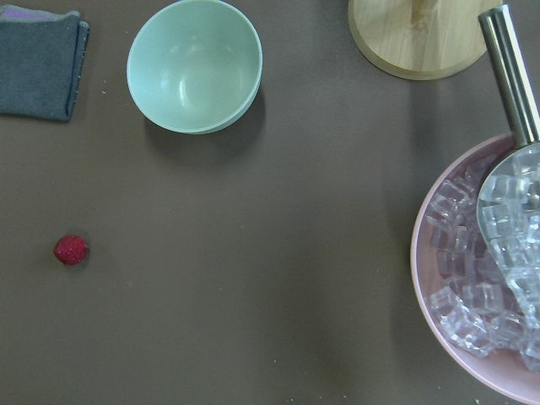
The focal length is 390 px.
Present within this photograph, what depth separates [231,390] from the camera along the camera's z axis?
38.9cm

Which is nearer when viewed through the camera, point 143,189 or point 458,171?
point 458,171

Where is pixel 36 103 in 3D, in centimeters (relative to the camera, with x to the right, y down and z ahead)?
(-26.6, -11.1, 44.3)

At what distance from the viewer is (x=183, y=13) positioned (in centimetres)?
38.9

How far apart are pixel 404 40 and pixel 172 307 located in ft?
1.186

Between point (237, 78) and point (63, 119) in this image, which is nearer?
point (237, 78)

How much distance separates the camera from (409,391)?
0.365 metres

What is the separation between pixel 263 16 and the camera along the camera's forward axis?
1.409ft

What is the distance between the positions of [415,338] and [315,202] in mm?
161

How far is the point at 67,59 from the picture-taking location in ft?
1.457

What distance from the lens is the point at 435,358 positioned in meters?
0.365

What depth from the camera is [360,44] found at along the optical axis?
1.326ft

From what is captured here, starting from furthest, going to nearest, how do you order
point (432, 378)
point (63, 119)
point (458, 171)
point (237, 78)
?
1. point (63, 119)
2. point (237, 78)
3. point (432, 378)
4. point (458, 171)

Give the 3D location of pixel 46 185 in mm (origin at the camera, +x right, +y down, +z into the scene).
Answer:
(-255, -18, 444)

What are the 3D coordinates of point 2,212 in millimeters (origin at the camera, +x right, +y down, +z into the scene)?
(-309, 13, 448)

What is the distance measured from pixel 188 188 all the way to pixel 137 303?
0.435 feet

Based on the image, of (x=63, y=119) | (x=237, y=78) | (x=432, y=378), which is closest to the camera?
(x=432, y=378)

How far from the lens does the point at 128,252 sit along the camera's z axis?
0.421 m

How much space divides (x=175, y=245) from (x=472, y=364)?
28.9 centimetres

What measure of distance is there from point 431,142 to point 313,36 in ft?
0.547

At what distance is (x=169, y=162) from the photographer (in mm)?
426

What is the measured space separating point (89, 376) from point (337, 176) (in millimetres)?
336

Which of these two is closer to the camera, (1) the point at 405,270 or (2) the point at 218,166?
(1) the point at 405,270
